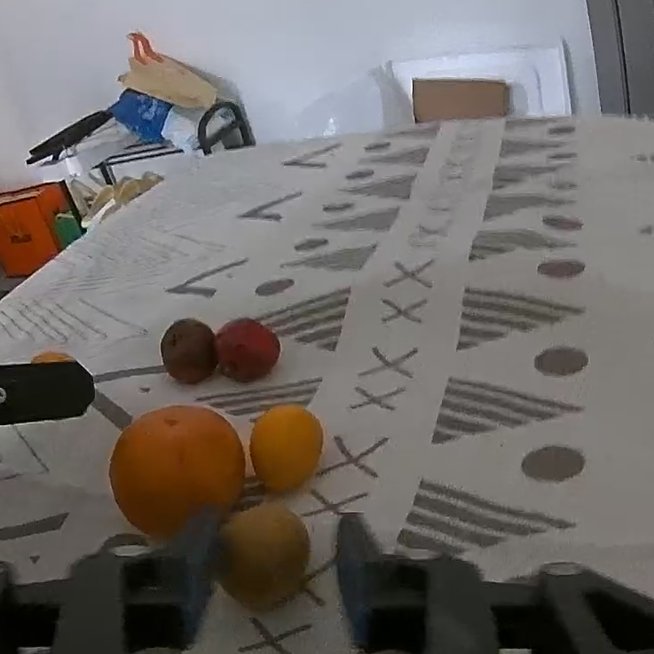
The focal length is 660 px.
Input: Which image half, right or left, should the arm drop a lid in so it shares a side with the orange near (176, 462)?
Output: left
Input: If this photo were printed as a transparency, would the orange near (176, 462) appear on the left or right when viewed face-up?
Output: left
Input: To focus on the yellowish fruit near (264, 542) instead of the red fruit near (249, 346), should a photographer set the lens nearer or farther?
Output: nearer
